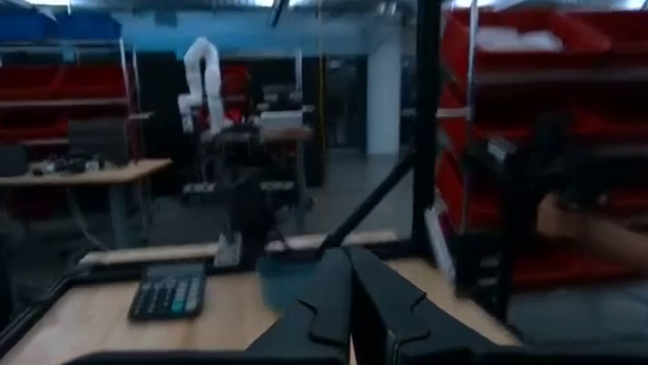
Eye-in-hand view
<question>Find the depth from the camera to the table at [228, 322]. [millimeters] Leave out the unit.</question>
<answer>601</answer>
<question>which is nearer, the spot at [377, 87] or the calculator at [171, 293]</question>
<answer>calculator at [171, 293]</answer>
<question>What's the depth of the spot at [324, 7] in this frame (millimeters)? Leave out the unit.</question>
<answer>4481</answer>
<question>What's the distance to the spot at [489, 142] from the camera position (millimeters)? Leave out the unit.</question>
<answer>935</answer>
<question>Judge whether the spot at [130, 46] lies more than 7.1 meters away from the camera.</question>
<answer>No</answer>
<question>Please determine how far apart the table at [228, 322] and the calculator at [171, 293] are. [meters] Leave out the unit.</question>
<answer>0.124</answer>
